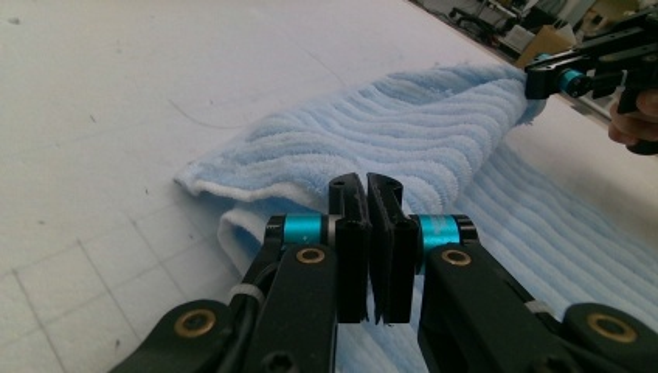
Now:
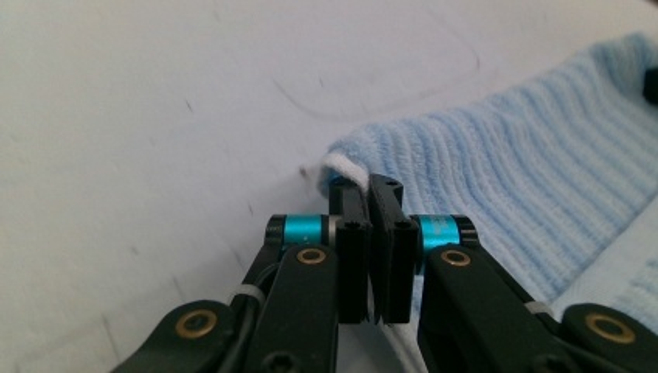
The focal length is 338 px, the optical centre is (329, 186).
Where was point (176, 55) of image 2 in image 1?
[80, 80]
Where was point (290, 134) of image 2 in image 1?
[183, 139]
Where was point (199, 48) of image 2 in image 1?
[102, 76]
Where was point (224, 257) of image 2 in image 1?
[124, 226]
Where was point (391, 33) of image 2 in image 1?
[273, 65]
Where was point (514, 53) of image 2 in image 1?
[373, 81]
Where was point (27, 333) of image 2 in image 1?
out of view
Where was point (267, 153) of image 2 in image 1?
[163, 153]
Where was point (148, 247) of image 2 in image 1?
[56, 222]
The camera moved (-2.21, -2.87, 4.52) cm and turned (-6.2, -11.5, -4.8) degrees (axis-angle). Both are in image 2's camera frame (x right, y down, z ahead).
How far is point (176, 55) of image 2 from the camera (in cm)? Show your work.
Same point in image 1: (80, 80)
Lens distortion: small
Without the rotation = (80, 80) rotated by (6.2, 11.5, 4.8) degrees = (175, 36)
Disparity in y = 36 - 55 = -19 px
Pixels from centre = 36 - 186 = -150 px
Depth = (focal length × move down - pixels from centre × move ahead) / disparity = (338 × (-2.87) - (-150) × 4.52) / (-19) = (-970.06 - (-678)) / (-19) = -292.06 / (-19) = 15.4 cm
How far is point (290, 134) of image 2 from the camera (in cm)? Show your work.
Same point in image 1: (183, 139)
Lens distortion: small
Without the rotation = (183, 139) rotated by (6.2, 11.5, 4.8) degrees = (261, 96)
Disparity in y = 96 - 134 = -38 px
Pixels from centre = 96 - 186 = -90 px
Depth = (focal length × move down - pixels from centre × move ahead) / disparity = (338 × (-2.87) - (-90) × 4.52) / (-38) = (-970.06 - (-406.8)) / (-38) = -563.26 / (-38) = 14.8 cm
